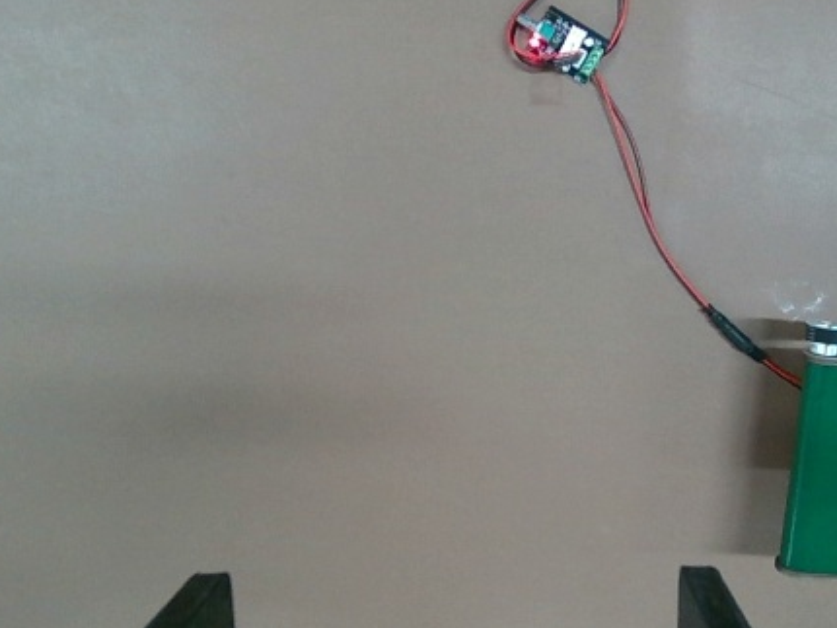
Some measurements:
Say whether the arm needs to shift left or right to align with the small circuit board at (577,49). right
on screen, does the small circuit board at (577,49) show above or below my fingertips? above
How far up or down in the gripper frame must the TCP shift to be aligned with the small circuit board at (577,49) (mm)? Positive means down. -206
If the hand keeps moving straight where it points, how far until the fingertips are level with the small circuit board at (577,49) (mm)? 380
